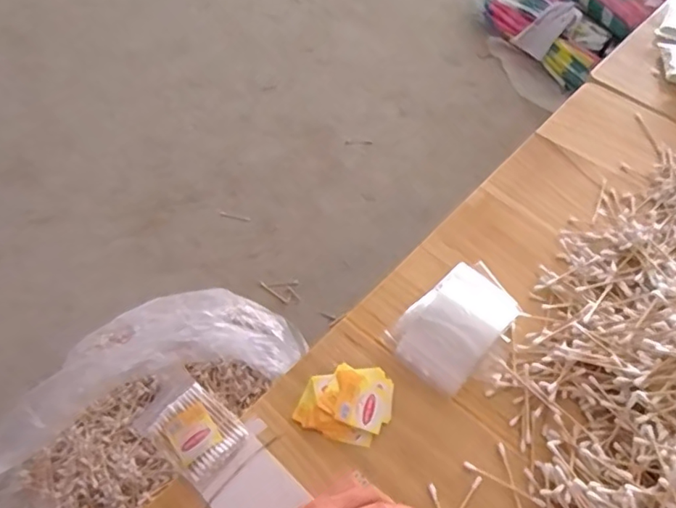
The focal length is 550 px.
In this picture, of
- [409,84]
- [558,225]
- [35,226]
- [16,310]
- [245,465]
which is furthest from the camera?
[409,84]

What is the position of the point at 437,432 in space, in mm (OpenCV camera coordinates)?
(84, 153, 467)

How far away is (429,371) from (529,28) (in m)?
1.308

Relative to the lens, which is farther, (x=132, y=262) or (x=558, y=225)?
(x=132, y=262)

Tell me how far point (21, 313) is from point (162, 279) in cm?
28.9

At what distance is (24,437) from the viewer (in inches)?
31.80

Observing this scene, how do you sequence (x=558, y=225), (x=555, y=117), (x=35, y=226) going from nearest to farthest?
(x=558, y=225)
(x=555, y=117)
(x=35, y=226)

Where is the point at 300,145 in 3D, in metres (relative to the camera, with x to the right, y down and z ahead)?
(-0.093, -0.270, 1.365)

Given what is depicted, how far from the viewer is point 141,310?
972 millimetres

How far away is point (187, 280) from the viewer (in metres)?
1.132

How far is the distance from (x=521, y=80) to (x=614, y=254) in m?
1.036

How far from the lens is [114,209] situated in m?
1.217

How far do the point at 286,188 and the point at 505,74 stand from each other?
67.4 cm

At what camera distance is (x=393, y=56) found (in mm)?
1475

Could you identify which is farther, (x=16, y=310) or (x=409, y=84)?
(x=409, y=84)

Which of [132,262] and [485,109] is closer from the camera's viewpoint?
[132,262]

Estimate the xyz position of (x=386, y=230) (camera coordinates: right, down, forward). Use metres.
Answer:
(0.106, -0.052, 1.207)

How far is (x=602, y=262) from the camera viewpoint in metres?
0.543

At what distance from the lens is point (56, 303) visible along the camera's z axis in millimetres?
1113

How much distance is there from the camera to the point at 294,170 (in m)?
1.333

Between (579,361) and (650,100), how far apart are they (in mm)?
437

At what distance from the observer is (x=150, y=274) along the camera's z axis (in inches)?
44.55

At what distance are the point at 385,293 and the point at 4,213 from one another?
112.5 cm
